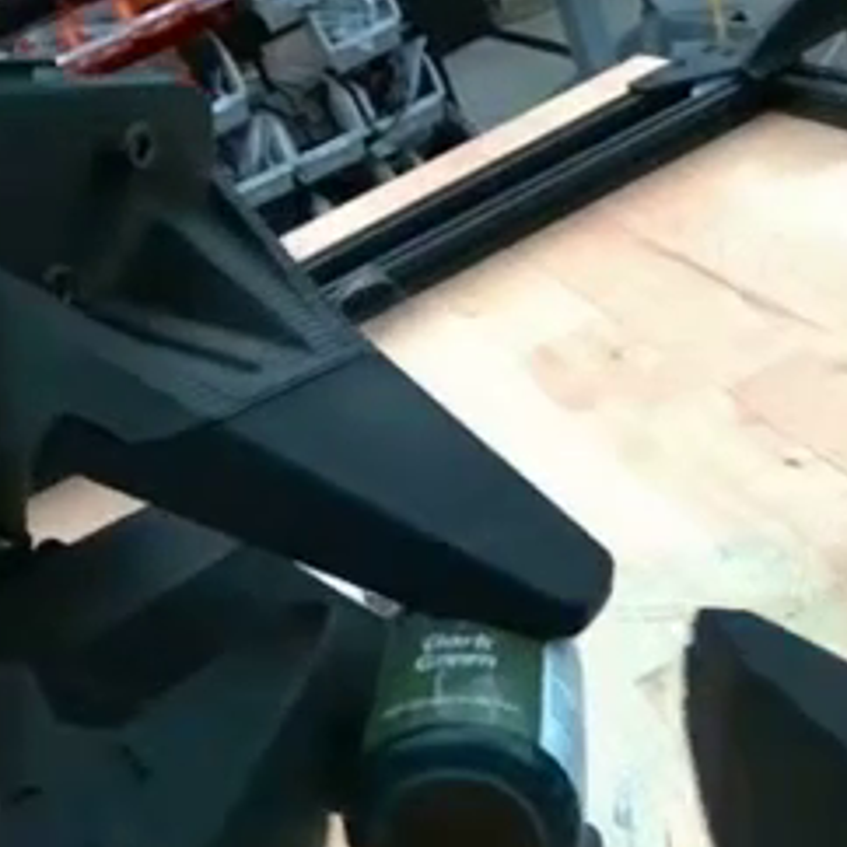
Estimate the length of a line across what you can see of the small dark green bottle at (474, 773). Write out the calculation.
Physical span ≈ 1.7 cm
Endpoints: (358, 750), (581, 795)
Span in the image = √((581 − 358)² + (795 − 750)²) = 227 px
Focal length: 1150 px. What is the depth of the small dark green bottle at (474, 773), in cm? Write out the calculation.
Depth = focal length × physical span / span in the image = 1150 × 1.7 / 227 = 8.6 cm
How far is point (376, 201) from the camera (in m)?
0.69
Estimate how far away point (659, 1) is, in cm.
286.0
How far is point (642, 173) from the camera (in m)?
0.58
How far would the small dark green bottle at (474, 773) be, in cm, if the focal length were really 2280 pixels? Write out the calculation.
Depth = focal length × physical span / span in the image = 2280 × 1.7 / 227 = 17.1 cm
